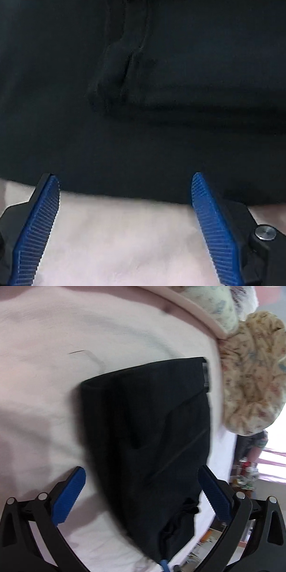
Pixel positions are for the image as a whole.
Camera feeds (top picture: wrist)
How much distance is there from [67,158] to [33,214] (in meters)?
0.130

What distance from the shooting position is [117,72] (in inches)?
6.86

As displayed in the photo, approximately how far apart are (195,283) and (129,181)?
0.085 metres

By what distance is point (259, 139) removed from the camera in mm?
142

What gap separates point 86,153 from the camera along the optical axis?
0.698ft

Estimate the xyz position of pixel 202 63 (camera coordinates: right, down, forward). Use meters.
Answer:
(0.033, -0.042, 0.151)

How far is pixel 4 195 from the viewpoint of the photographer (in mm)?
303

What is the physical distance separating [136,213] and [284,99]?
0.132 metres

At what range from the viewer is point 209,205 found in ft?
0.328

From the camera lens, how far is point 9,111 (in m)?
0.262

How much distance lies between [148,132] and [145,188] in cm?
3.7

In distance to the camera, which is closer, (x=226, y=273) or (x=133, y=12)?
(x=226, y=273)

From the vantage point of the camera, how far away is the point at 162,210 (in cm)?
19.7

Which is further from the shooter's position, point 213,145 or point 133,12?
point 133,12

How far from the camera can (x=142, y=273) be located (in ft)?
0.668

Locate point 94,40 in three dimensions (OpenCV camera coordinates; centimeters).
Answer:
(-3.6, -7.7, 20.8)

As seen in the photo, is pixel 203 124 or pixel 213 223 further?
pixel 203 124
